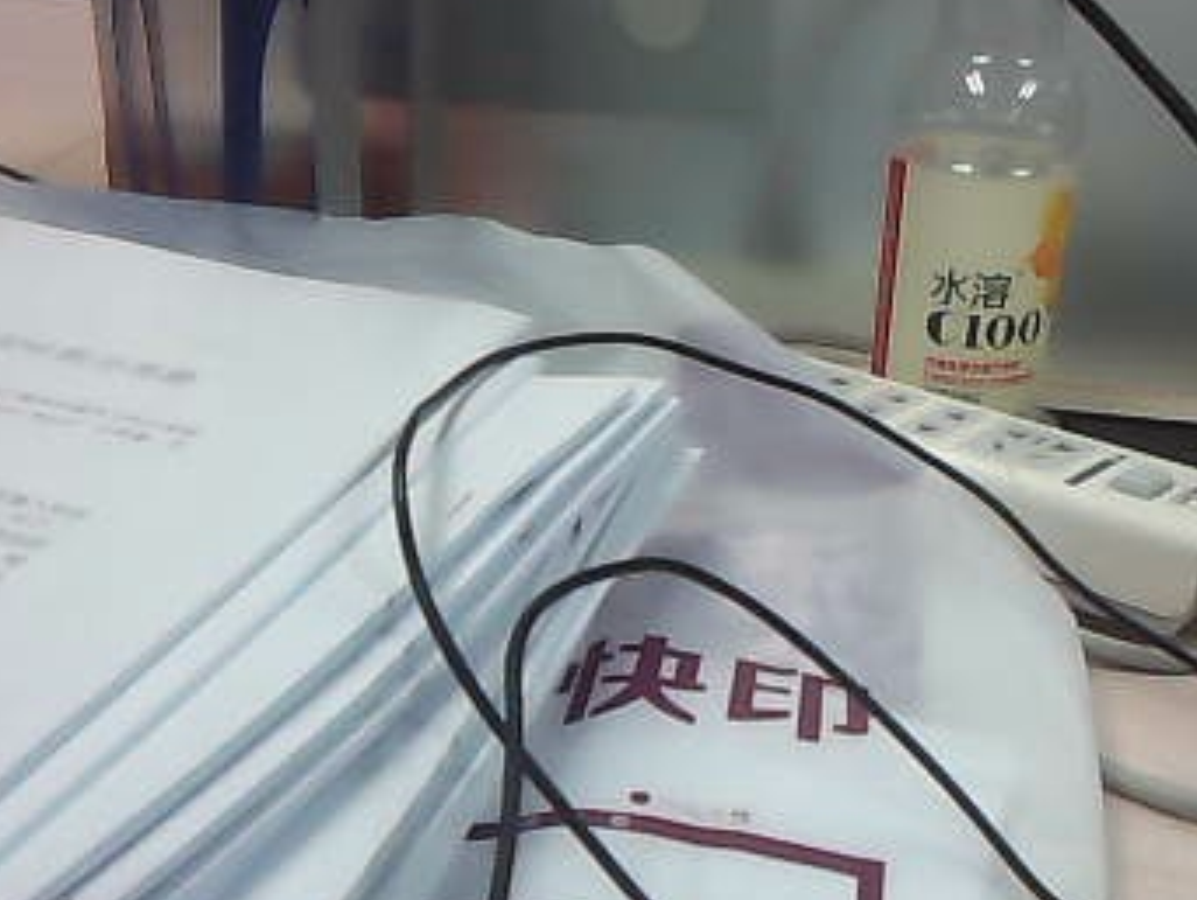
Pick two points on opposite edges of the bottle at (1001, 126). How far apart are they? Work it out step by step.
Actual size ≈ 5.8 cm
Opposite edges: (909, 118), (1080, 133)
Apparent size = √((1080 - 909)² + (133 - 118)²) = 172 px
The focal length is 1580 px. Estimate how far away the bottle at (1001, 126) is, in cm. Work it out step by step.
Depth = focal length · actual size / apparent size = 1580 · 5.8 / 172 = 53.3 cm
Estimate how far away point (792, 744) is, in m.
0.364
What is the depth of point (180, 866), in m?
0.248
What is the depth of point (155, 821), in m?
0.250
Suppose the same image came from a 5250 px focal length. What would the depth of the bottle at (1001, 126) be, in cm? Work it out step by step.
Depth = focal length · actual size / apparent size = 5250 · 5.8 / 172 = 177.0 cm
